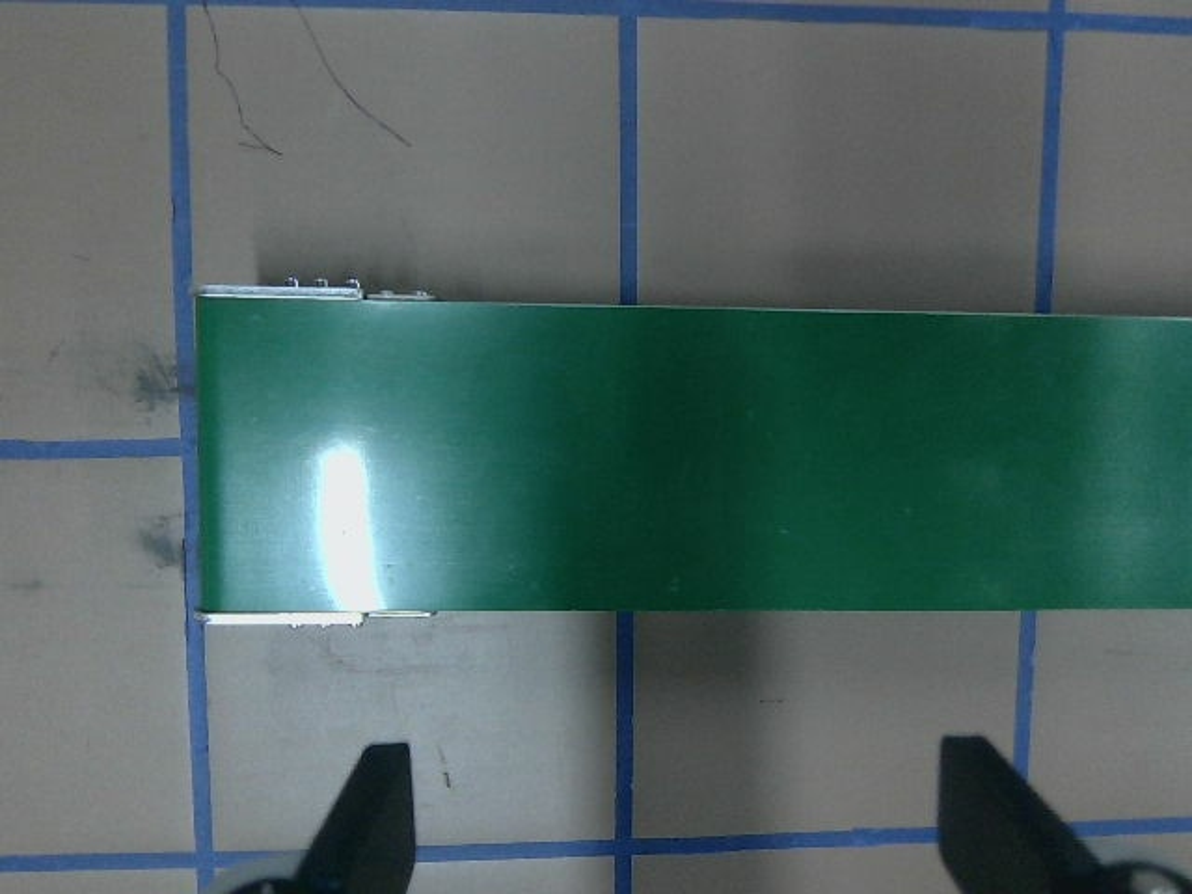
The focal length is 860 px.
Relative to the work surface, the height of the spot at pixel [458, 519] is 64 mm.
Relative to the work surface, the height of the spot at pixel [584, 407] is 63 mm.
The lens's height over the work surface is 483 mm.
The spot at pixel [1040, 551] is 63 mm above the work surface.
